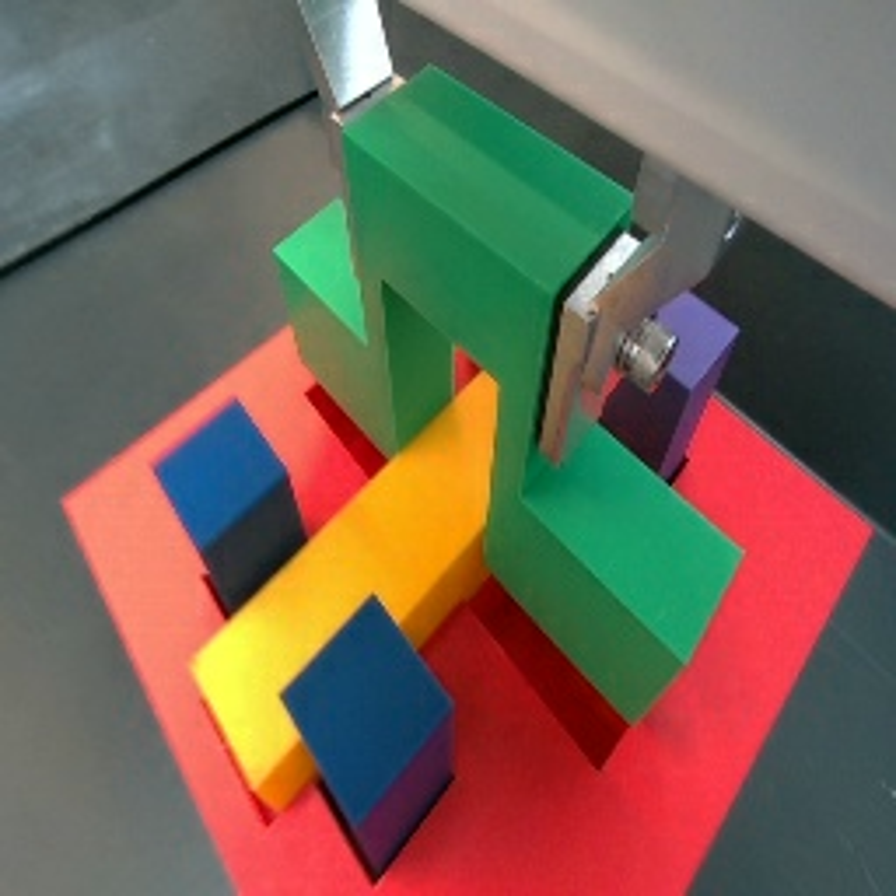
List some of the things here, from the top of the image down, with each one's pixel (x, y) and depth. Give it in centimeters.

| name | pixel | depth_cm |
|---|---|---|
| purple block | [659, 425] | 18.9 |
| blue block | [225, 481] | 16.0 |
| yellow block | [411, 540] | 18.2 |
| blue block | [376, 722] | 12.9 |
| red board | [523, 810] | 16.9 |

